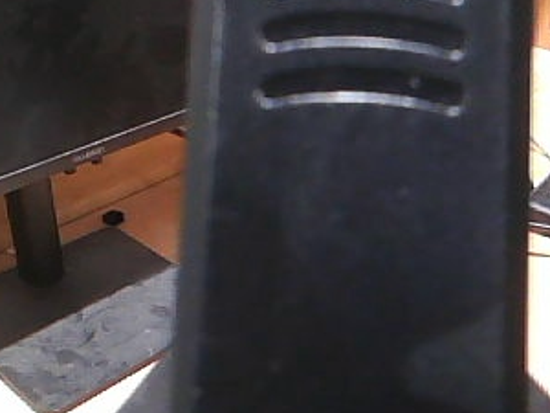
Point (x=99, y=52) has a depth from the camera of 0.640m.
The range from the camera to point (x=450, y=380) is 0.077m.
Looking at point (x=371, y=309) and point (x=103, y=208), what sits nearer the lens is point (x=371, y=309).
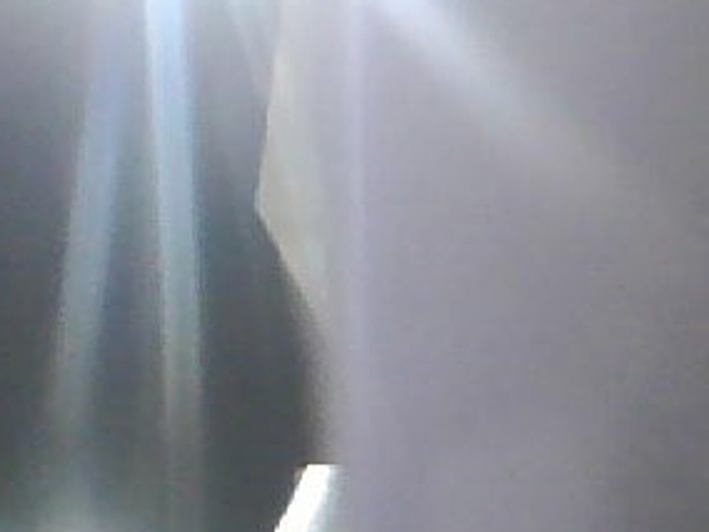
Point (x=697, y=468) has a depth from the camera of 0.143m.
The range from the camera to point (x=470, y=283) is 0.204m.
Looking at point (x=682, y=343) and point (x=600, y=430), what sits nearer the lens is point (x=600, y=430).
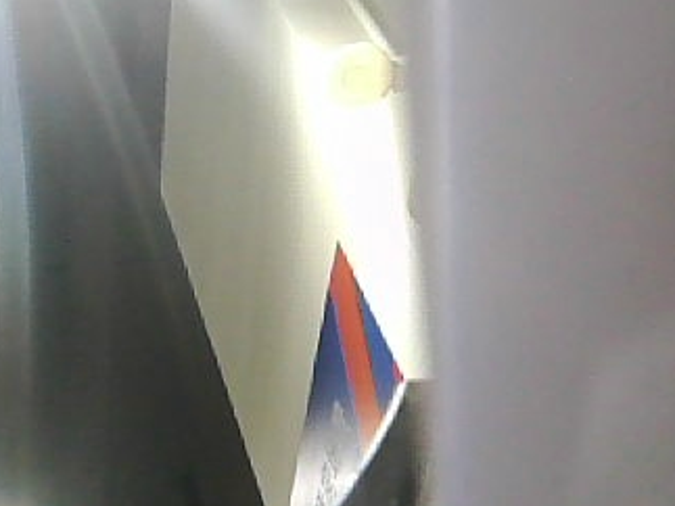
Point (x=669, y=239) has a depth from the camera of 0.066m.
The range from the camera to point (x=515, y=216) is 0.063m.
